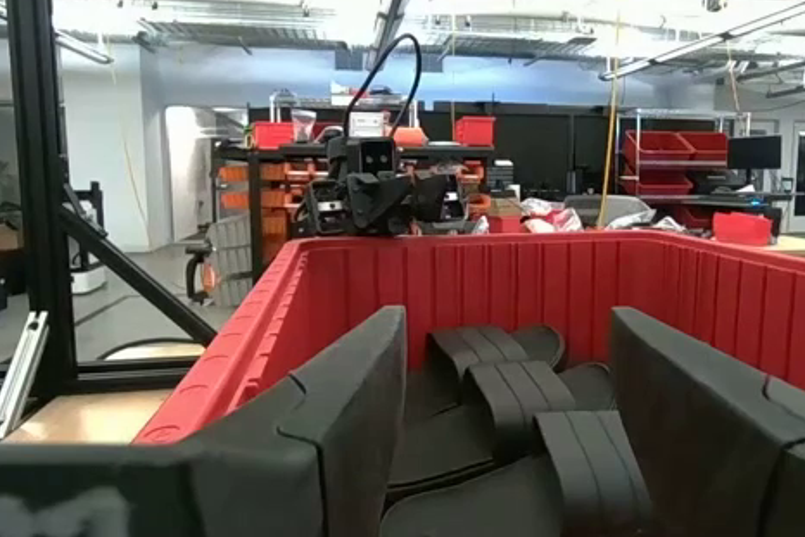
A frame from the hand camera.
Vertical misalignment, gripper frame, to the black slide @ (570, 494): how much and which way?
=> down by 8.3 inches
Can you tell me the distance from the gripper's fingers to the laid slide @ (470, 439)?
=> approx. 14.7 inches
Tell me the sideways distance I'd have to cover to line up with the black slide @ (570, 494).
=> right by 2.4 inches
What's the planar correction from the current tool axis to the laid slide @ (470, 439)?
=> right by 0.2 inches and down by 10.2 inches
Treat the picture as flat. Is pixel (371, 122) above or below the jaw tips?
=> above
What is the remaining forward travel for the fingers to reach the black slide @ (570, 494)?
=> approx. 6.5 inches
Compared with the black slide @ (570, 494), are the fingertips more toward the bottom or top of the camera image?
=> top
